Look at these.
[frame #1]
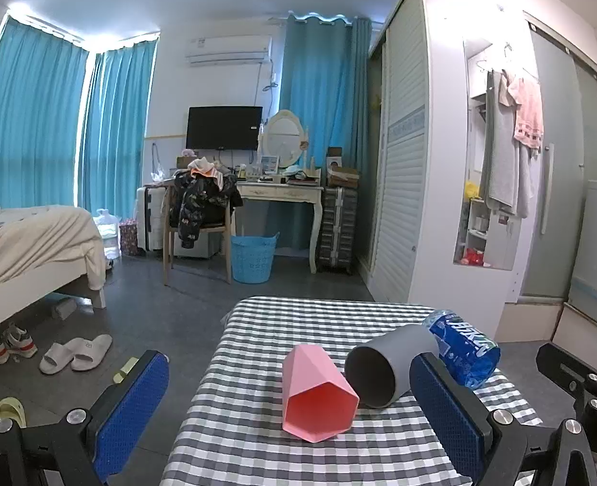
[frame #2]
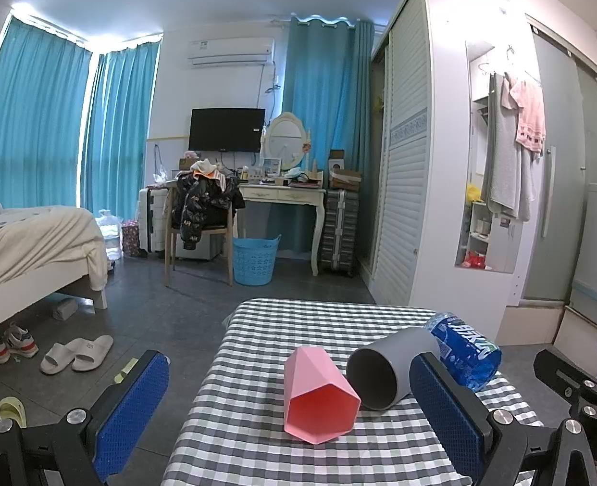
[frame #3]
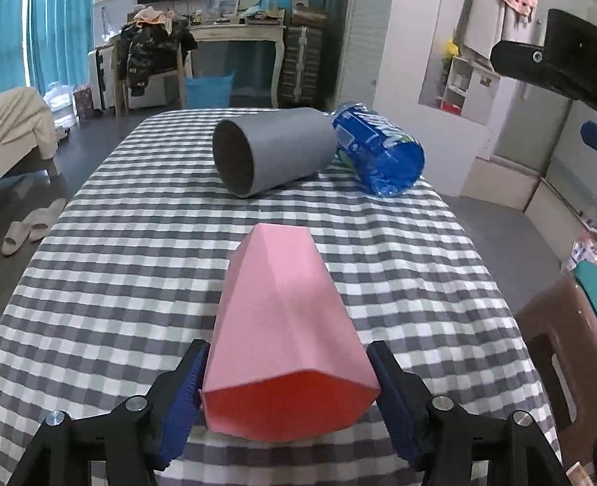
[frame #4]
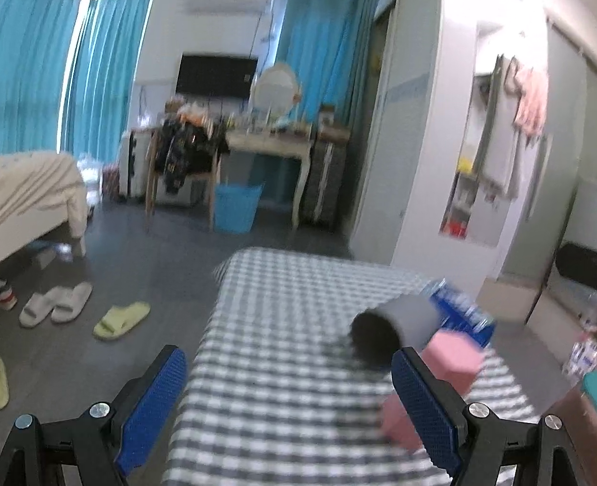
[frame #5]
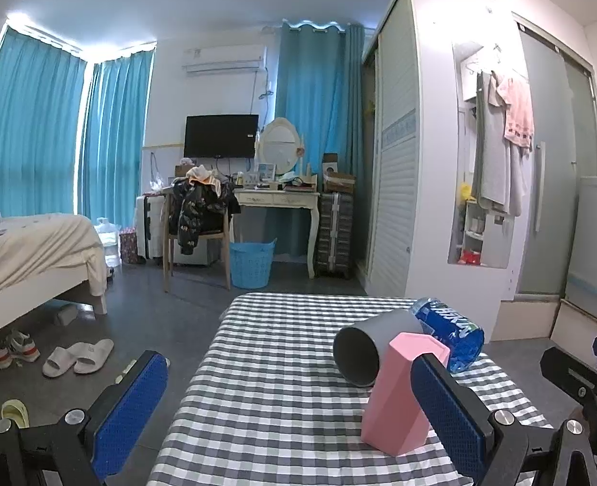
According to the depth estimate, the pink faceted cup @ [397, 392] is 0.6 feet from the camera.
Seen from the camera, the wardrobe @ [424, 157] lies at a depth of 4.0 feet.
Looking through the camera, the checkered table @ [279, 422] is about 0.8 feet away.
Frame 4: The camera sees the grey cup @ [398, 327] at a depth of 0.9 feet.
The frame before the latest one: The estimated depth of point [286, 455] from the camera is 0.6 feet.
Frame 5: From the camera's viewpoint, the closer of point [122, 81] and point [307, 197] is point [307, 197].
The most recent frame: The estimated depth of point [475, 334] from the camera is 1.0 feet.
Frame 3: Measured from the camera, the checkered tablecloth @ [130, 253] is 0.6 feet away.
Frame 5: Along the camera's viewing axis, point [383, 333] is 1.0 feet out.
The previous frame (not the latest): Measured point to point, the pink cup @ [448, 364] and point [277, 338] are 0.6 feet apart.
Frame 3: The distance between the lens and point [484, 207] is 4.8 feet.
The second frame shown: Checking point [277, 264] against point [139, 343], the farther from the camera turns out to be point [277, 264].
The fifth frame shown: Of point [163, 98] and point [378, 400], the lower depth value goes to point [378, 400].
